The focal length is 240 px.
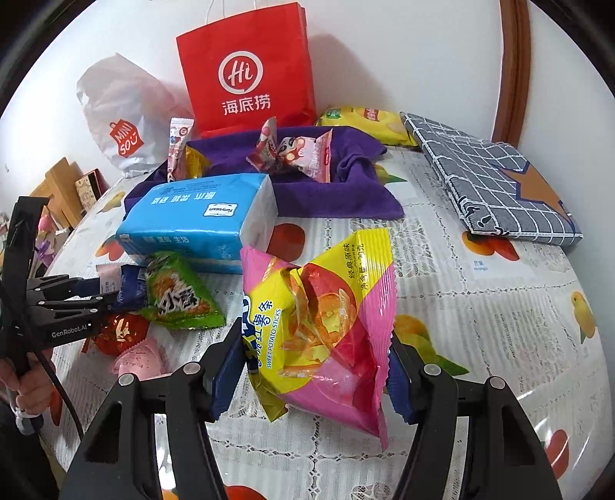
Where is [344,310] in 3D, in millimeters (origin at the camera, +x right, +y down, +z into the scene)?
(14, 20, 97)

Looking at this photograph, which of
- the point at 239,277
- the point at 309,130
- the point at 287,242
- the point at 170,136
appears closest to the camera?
the point at 239,277

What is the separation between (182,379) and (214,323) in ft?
0.357

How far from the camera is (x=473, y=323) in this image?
15.4 centimetres

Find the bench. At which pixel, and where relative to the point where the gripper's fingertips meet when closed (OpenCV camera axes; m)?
[481,327], offset (0.135, 0.016, 0.021)

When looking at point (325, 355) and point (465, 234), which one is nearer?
point (325, 355)

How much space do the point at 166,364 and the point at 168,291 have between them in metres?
0.059

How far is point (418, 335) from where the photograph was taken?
0.511 ft

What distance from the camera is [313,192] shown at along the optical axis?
230 mm

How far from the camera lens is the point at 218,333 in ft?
0.551

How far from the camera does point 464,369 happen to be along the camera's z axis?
0.130 m

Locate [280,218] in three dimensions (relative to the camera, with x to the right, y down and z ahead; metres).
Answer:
(-0.035, -0.047, 0.252)

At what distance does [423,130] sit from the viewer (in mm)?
304

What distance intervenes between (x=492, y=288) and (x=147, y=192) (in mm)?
463

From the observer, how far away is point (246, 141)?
383 millimetres

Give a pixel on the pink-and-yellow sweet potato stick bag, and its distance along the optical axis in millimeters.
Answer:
[327,327], 96 millimeters

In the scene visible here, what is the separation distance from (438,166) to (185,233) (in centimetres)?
29.7

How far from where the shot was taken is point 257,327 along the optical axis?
9.2 centimetres
